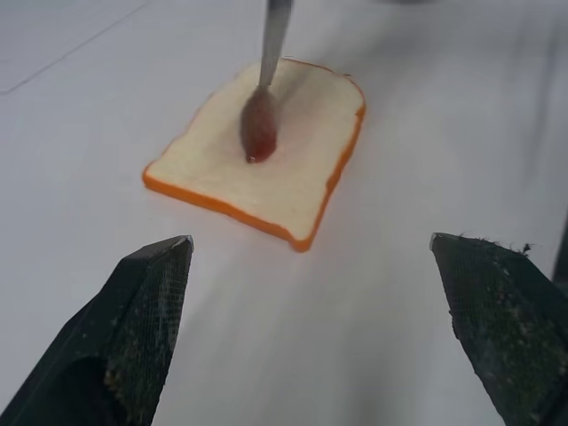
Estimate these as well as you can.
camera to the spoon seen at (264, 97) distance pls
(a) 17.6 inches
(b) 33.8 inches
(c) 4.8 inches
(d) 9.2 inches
(d)
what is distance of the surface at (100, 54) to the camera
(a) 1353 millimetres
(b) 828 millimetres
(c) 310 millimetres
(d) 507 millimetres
(c)
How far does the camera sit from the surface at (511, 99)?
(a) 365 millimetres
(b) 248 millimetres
(b)
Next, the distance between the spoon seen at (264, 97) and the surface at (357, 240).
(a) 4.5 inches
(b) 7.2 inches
(a)
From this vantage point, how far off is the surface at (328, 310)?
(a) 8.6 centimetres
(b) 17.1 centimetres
(b)
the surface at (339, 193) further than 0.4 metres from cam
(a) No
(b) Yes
(a)
